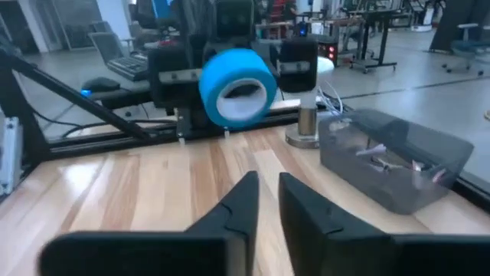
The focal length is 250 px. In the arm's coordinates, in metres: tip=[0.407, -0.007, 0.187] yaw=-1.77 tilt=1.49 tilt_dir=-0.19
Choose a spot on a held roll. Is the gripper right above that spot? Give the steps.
Held roll: pixel (237, 87)
Where the gripper would land: below the picture
Offset right in the picture ≈ -0.016 m
Offset up in the picture ≈ 0.098 m
Picture right, in the arm's axes = (cos(yaw), sin(yaw)) = (cos(-1.77), sin(-1.77)) = (-0.198, -0.980)
Picture up, in the arm's axes = (-sin(yaw), cos(yaw)) = (0.980, -0.198)
Move = offset right × picture right + offset up × picture up = -0.016 × (-0.198, -0.980) + 0.098 × (0.980, -0.198) = (0.099, -0.004) m
Goal = tip + move = (0.407, -0.007) + (0.099, -0.004) = (0.506, -0.011) m
Length of the move = √(0.099² + (-0.004)²) = 0.099 m
Lined up (within 0.02 m)? 0.099 ≥ 0.02, so no
